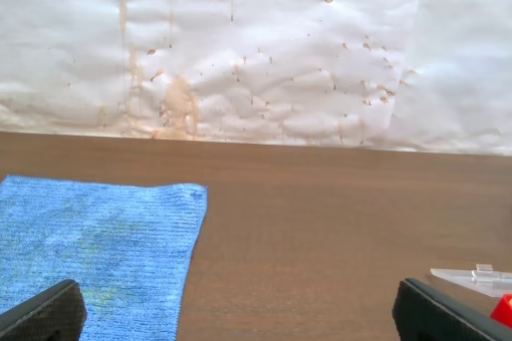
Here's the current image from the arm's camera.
[request] With respect to the gripper, is the cloth near x=106, y=235 located on the left or on the right? Reply in plain English.
[reply] To center on the cloth near x=106, y=235, the arm must translate left.
[request] Would a 300 mm advance of the TCP along its approach vector fall short of the cloth near x=106, y=235? (Y/N)
[reply] N
